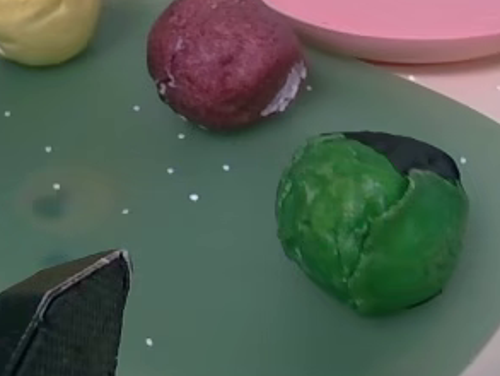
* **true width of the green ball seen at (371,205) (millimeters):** 59
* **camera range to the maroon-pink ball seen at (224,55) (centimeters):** 26.3
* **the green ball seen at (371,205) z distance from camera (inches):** 7.6
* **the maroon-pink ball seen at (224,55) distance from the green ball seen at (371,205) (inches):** 4.1
